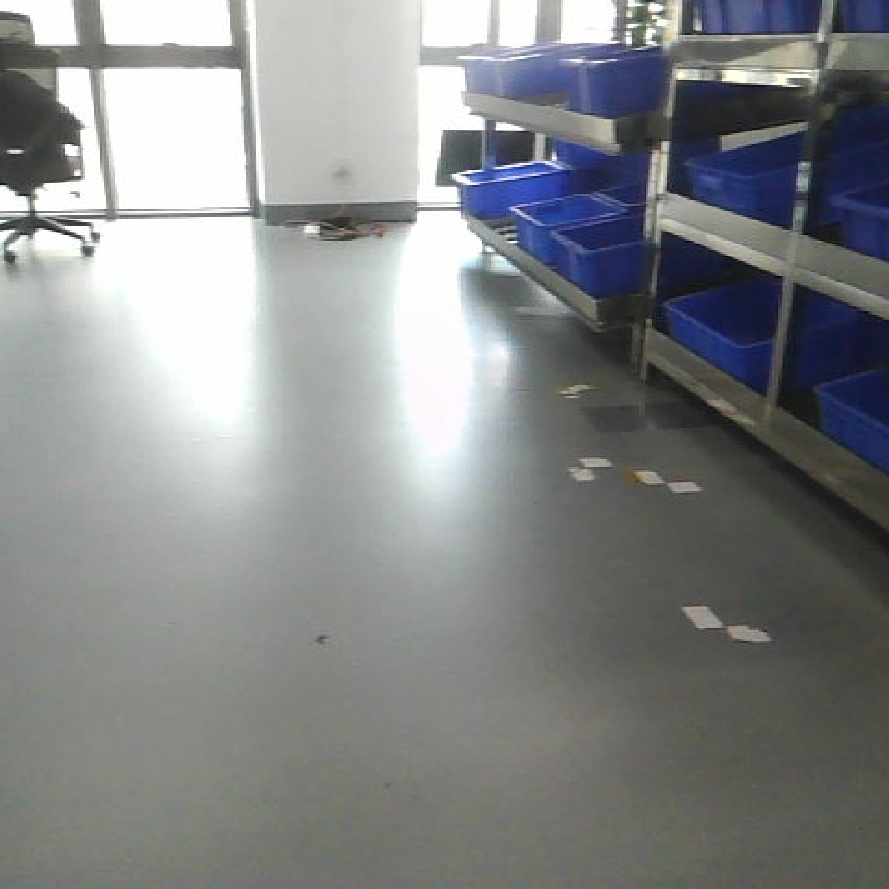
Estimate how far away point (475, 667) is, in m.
1.55
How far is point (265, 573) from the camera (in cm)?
184.9
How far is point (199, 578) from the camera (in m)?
1.79
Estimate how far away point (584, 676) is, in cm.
152.6
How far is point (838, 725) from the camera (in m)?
1.38
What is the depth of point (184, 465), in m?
2.33
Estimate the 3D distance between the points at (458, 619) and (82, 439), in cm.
123.1
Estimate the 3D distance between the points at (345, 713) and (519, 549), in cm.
58.3
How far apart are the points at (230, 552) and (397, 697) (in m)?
0.55
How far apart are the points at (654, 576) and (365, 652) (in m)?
0.63
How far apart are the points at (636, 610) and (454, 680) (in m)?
0.41
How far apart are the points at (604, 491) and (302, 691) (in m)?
0.99
